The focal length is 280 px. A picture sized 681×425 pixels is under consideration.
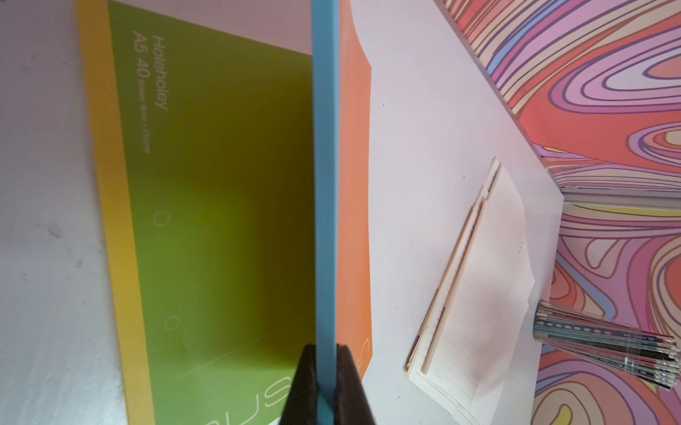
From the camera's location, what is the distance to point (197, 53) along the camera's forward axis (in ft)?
0.42

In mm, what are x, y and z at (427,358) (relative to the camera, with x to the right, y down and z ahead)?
(91, 145, 309)

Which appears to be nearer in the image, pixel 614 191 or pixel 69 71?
pixel 69 71

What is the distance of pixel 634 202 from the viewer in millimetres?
694

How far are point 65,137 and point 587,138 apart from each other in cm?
69.0

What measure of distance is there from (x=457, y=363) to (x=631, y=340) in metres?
0.41

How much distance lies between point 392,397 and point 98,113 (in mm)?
304

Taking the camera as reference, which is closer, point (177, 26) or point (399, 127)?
point (177, 26)

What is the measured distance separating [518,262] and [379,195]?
13.69 inches

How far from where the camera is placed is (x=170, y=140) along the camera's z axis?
4.84 inches

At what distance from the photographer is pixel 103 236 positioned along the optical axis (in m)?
0.11

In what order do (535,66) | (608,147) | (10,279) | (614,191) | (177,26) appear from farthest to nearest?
(614,191)
(608,147)
(535,66)
(177,26)
(10,279)

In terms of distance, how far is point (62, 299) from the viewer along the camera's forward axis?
10.6 cm

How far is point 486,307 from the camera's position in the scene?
0.39m

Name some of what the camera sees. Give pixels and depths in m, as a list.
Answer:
- green notebook (215, 196): 0.140 m

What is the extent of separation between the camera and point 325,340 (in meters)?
0.07

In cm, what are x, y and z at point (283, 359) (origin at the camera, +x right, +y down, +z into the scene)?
(-3.7, 8.7, 17.9)

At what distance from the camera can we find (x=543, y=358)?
74.6cm
